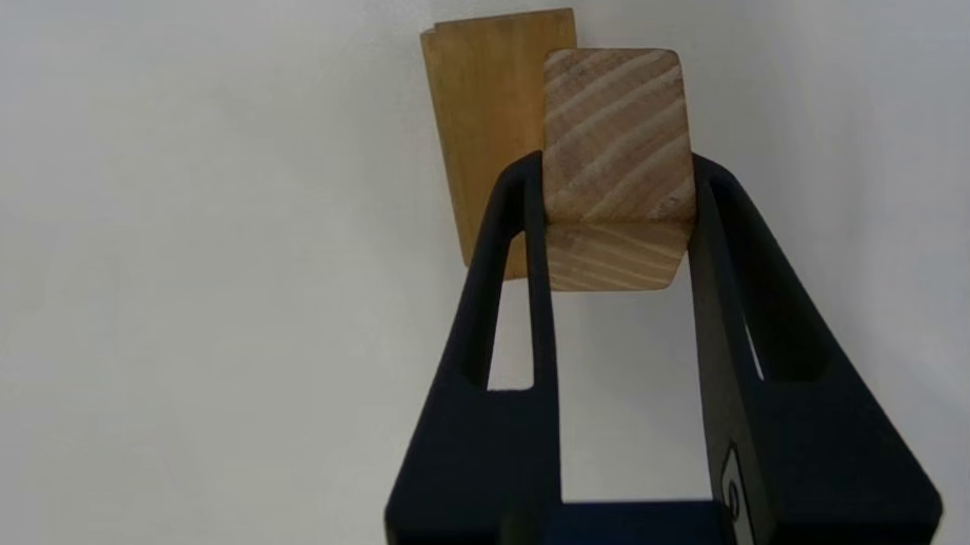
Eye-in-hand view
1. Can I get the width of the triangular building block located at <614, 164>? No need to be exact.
Maybe 1 inch.
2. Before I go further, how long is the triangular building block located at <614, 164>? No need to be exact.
Probably 2 inches.
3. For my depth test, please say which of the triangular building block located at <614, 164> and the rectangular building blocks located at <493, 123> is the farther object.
The rectangular building blocks, it's more distant.
